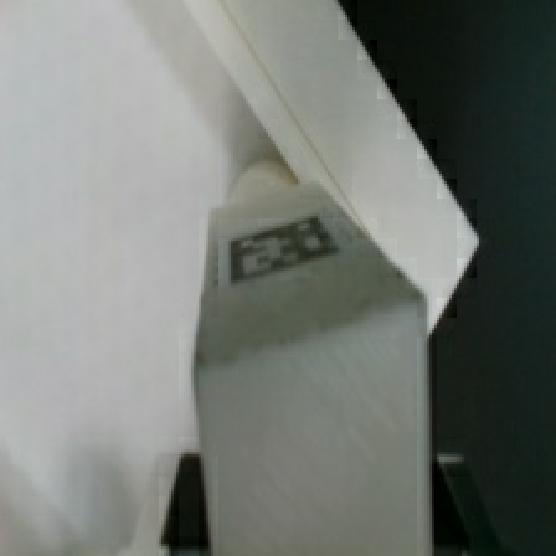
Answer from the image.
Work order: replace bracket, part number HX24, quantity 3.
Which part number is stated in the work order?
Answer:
HX24
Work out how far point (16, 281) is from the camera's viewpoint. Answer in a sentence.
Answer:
Point (16, 281) sits about 147 mm away.
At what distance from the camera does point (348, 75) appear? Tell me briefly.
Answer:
110 mm.
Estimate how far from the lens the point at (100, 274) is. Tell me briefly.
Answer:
Somewhere near 147 mm.
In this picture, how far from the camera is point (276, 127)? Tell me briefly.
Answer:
112 mm or so.
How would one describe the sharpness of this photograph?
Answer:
The photograph is somewhat blurry, with soft edges and little fine detail.
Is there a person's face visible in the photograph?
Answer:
No, there is not.
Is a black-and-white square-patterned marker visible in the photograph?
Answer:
Yes, a black-and-white patterned marker is visible.
